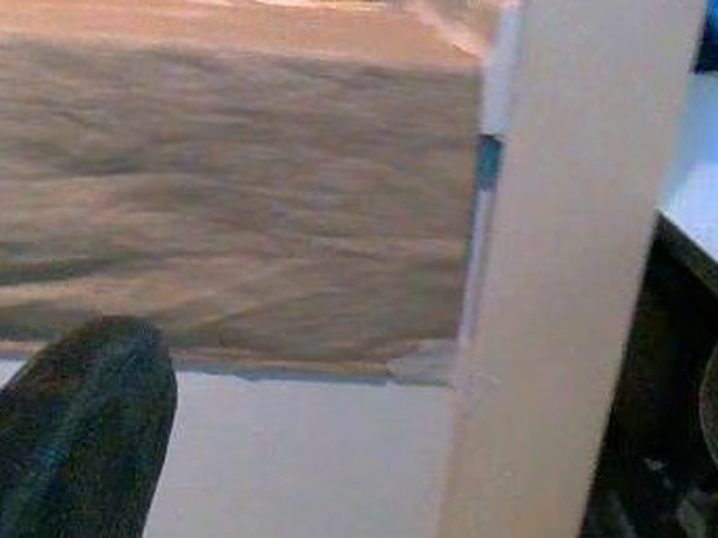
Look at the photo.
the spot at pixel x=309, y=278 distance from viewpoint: 469 mm
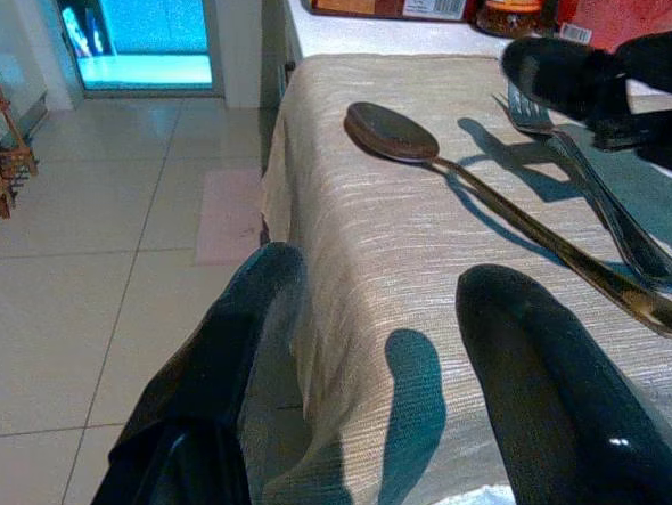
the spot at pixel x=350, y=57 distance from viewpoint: 372 mm
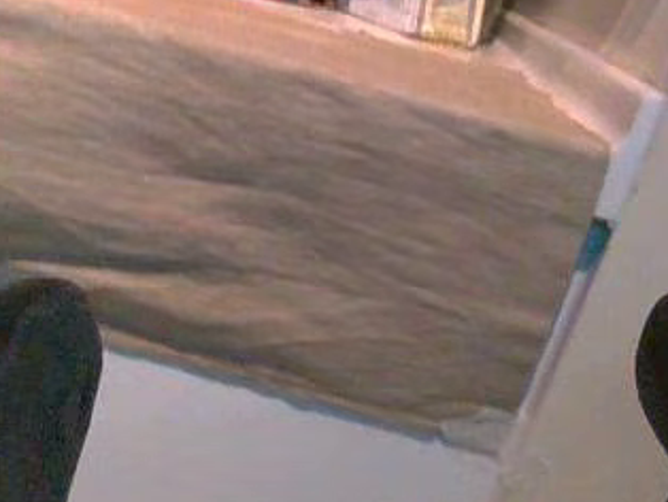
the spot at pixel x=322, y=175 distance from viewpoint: 441 mm
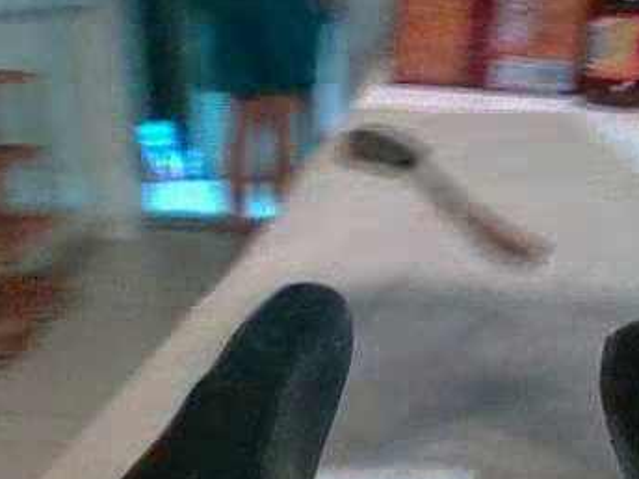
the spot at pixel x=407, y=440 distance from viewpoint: 246 mm
